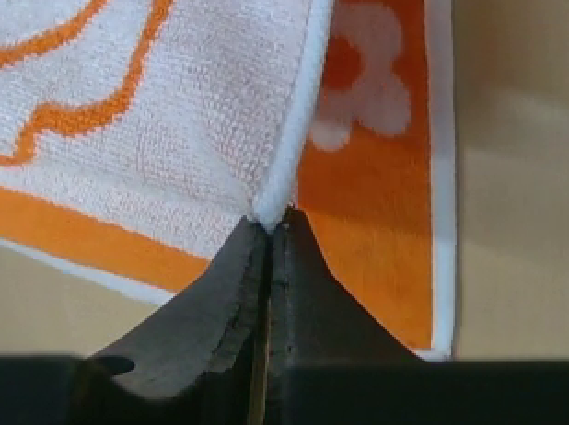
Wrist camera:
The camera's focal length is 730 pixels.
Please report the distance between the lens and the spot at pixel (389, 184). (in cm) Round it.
20

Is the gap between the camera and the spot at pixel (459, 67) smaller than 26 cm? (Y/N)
Y.

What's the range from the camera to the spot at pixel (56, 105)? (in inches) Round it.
7

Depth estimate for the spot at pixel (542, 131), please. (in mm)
171

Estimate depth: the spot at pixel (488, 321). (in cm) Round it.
21

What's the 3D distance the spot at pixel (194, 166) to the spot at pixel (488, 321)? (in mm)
101

